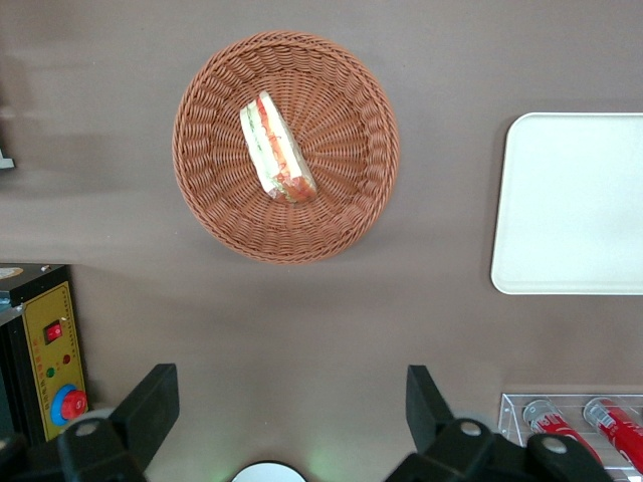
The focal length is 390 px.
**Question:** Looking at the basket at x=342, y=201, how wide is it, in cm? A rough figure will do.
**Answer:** Around 29 cm, I'd say.

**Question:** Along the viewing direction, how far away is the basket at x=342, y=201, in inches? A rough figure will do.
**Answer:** It's about 22 in away.

